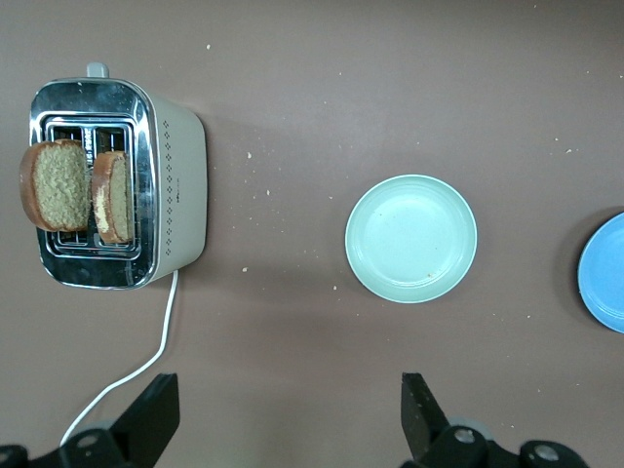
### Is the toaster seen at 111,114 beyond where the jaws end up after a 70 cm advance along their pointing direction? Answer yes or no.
No

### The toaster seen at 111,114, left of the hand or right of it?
To reach the toaster seen at 111,114, the hand has to go left.

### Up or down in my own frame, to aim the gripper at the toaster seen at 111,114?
For pointing at the toaster seen at 111,114, the required vertical shift in the gripper's frame is up.

